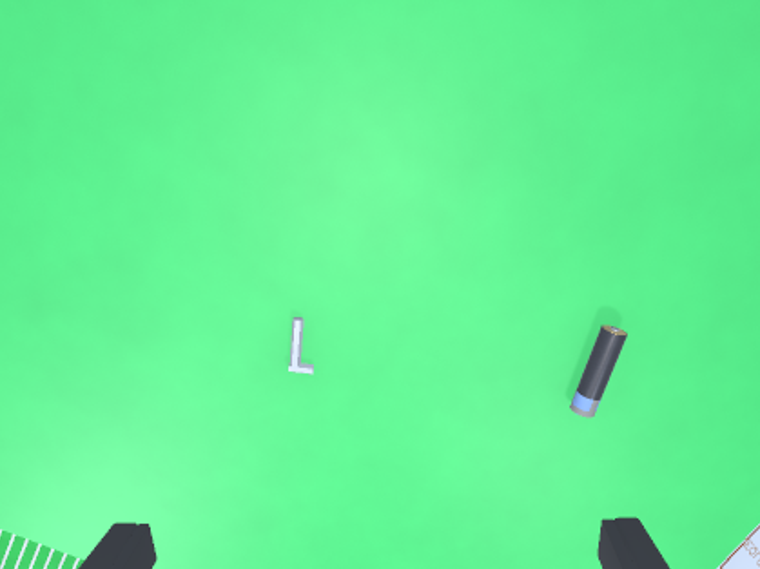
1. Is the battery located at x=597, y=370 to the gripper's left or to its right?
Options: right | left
right
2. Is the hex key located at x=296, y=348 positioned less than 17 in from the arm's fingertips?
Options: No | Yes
Yes
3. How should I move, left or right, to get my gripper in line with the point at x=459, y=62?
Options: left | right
right
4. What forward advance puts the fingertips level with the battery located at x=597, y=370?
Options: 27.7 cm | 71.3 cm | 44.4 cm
27.7 cm
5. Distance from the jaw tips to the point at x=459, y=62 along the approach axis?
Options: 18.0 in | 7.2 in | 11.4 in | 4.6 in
11.4 in
